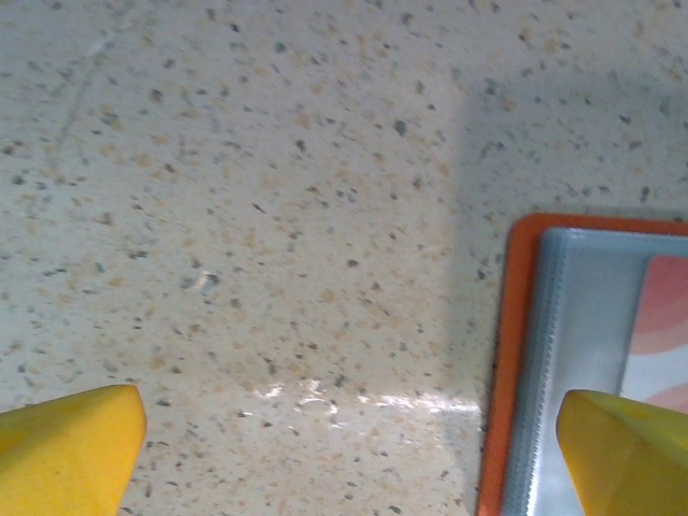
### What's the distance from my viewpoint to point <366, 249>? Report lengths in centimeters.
Approx. 11.9 cm

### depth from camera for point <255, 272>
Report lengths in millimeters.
Approx. 120 mm

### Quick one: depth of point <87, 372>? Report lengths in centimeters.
Approx. 12.2 cm

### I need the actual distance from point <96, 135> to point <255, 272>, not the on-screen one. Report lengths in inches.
Approx. 2.3 in

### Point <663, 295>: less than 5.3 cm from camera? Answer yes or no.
No

